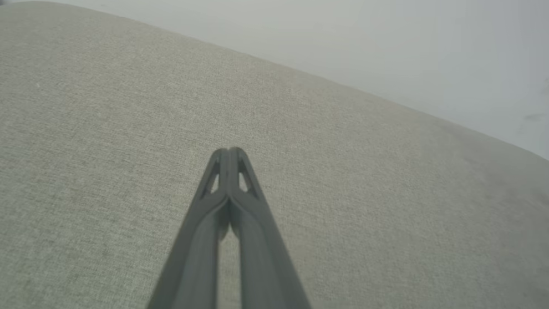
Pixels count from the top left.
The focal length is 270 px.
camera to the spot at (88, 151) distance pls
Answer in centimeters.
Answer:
19.2 cm
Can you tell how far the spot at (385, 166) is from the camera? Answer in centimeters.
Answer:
31.3 cm
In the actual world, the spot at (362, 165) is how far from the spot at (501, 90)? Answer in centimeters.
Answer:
63.8 cm
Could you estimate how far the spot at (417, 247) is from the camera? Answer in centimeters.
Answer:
24.7 cm
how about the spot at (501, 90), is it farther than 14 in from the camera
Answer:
yep
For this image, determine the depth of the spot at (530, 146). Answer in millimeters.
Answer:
809 mm
